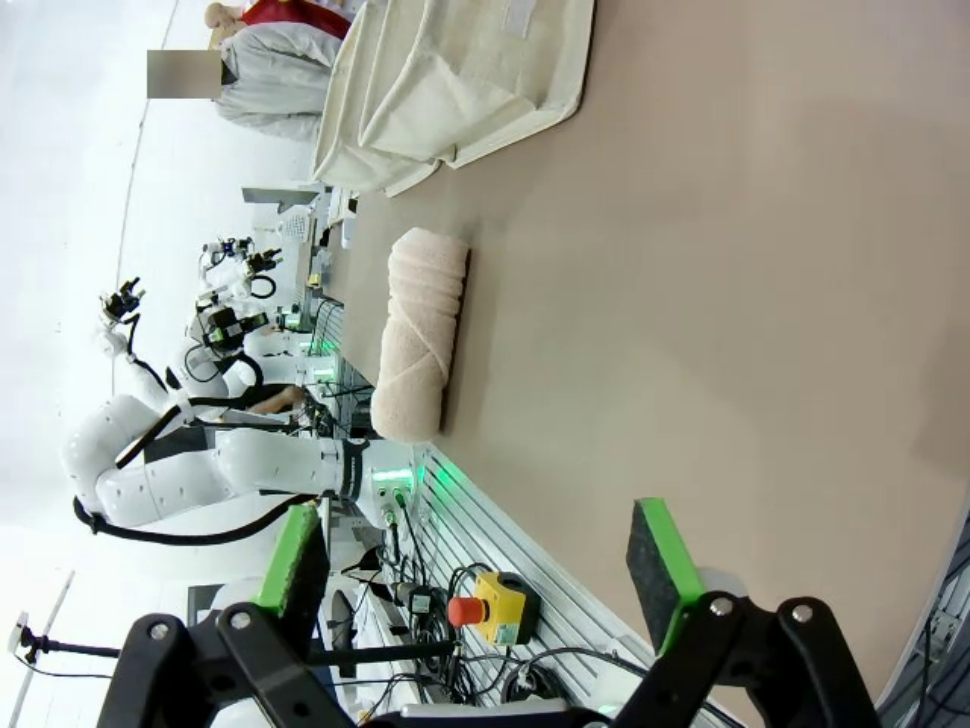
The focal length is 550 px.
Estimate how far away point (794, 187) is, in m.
0.21
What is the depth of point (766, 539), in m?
0.22
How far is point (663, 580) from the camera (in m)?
0.12
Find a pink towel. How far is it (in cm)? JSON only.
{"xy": [417, 335], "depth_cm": 53.7}
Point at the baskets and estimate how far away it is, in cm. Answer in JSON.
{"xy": [456, 78], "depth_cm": 34.7}
